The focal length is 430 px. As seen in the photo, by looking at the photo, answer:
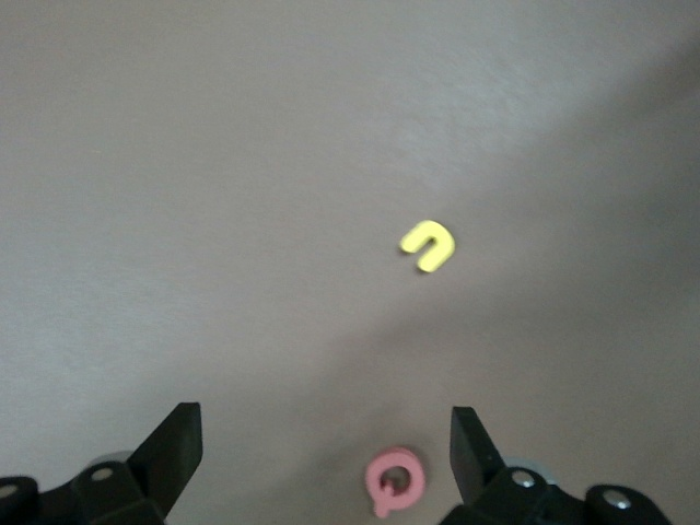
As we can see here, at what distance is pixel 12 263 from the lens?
23.6cm

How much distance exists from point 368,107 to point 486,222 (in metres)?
0.093

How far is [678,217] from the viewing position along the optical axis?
0.242 m

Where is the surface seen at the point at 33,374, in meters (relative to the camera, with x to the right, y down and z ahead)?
(-0.181, 0.061, 0.237)

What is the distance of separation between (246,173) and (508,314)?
0.552 feet

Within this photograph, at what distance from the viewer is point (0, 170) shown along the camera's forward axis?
9.22 inches

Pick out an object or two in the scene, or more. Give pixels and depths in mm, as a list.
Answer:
- yellow letter (442,241): 232 mm
- pink-red letter (393,481): 241 mm

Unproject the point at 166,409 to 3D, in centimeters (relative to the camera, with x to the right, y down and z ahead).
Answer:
(-10.6, 8.1, 23.9)

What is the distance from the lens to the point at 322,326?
0.787 feet

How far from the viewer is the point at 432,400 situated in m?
0.242

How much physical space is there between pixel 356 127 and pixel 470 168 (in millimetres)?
69

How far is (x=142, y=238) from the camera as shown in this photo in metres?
0.237

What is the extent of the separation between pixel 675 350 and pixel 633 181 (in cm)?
10.1

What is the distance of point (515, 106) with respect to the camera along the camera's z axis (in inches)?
9.42

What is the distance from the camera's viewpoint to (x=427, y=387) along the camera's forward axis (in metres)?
0.242
